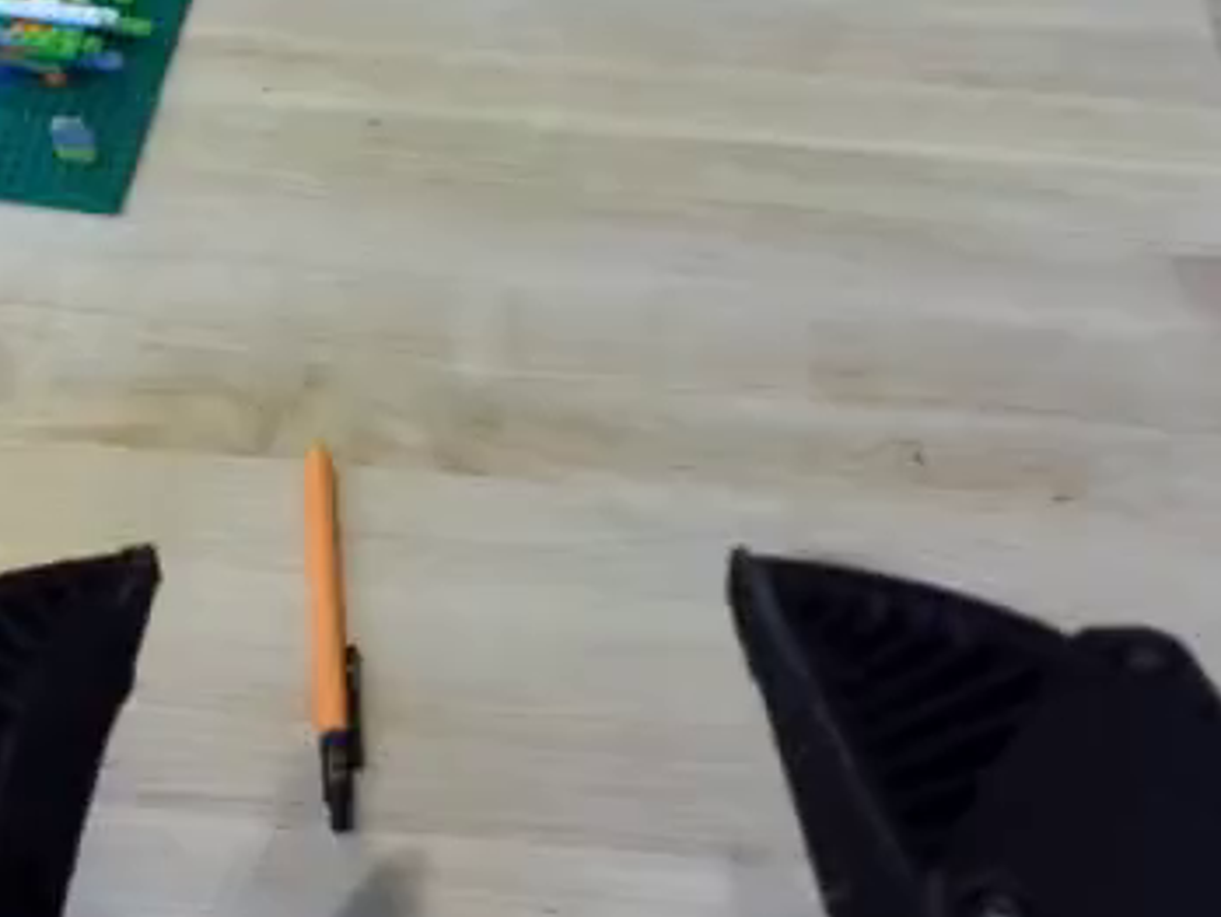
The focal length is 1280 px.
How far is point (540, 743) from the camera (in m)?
0.443
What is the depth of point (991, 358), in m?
0.524
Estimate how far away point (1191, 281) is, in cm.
54.6
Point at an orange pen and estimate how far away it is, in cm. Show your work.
Position in the image: (334, 694)
Edge pixels: (325, 452), (341, 830)
Size in pixels = sqrt((341 - 325)^2 + (830 - 452)^2) = 378 px
True size: about 14.1 cm
Depth = focal length * true size / size in pixels = 1280 * 14.1 / 378 = 47.7 cm
